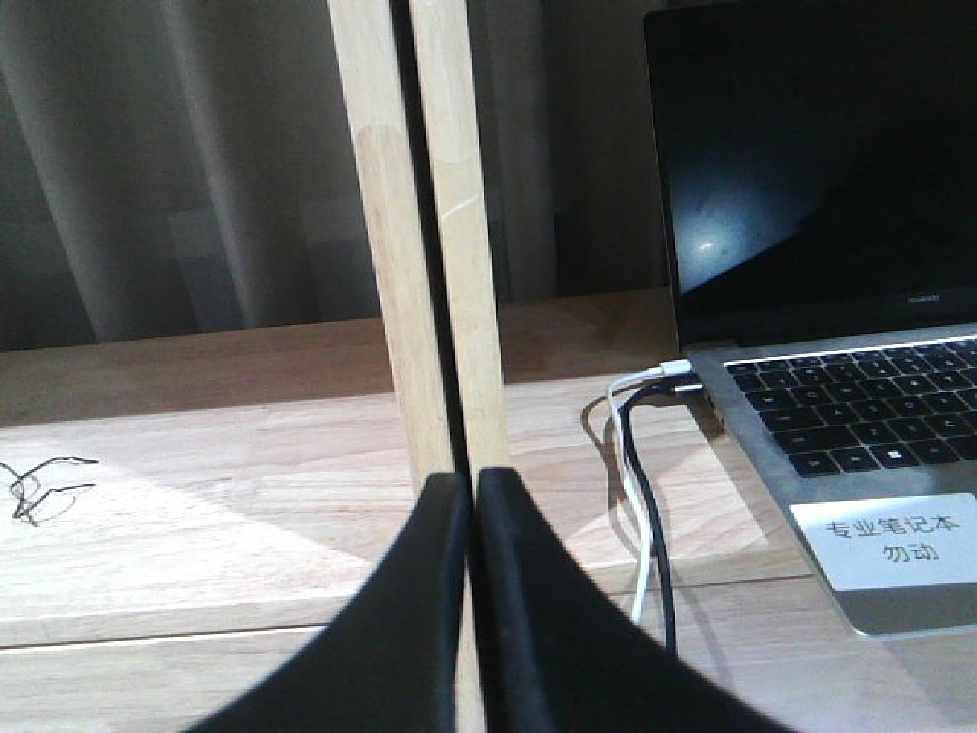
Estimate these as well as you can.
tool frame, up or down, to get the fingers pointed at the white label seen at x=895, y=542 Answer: down
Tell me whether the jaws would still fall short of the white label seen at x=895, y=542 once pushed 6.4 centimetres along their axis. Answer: yes
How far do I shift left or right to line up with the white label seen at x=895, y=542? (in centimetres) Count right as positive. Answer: 17.6
